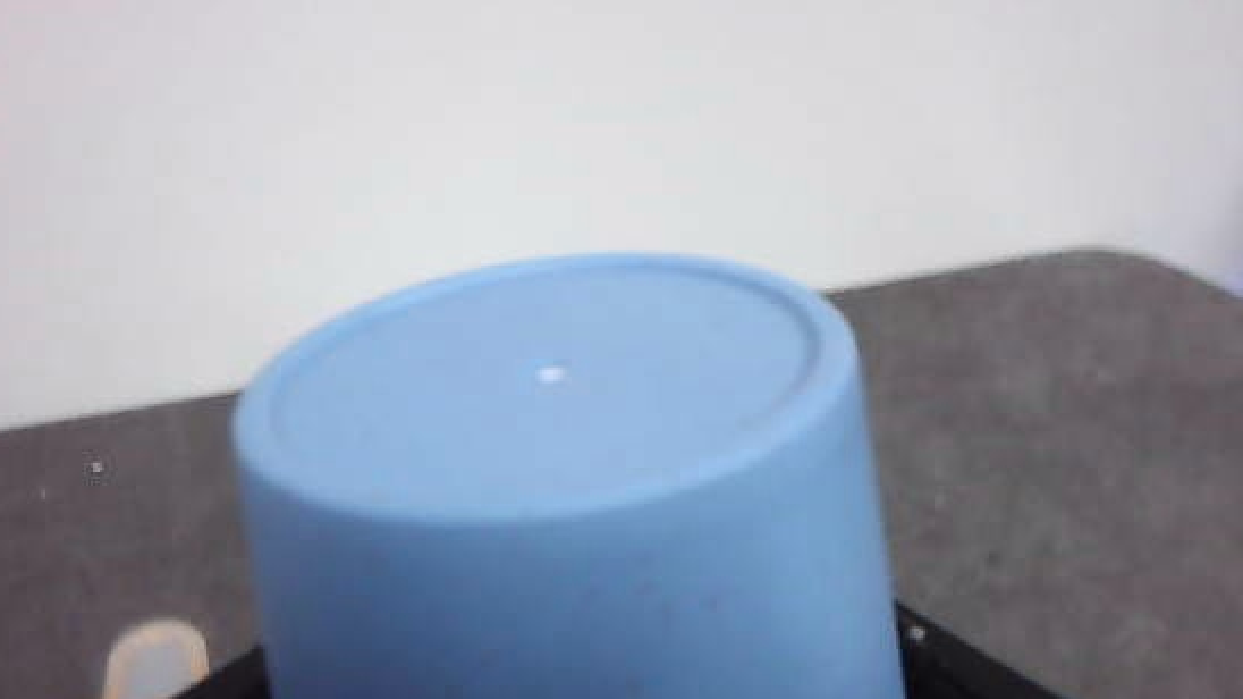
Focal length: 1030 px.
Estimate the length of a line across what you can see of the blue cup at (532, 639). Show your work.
Actual size ≈ 5.6 cm
Endpoints: (270, 671), (889, 597)
Size in pixels = √((889 − 270)² + (671 − 597)²) = 623 px
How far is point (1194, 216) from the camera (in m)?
0.801
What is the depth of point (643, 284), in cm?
10.5
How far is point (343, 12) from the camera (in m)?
0.510
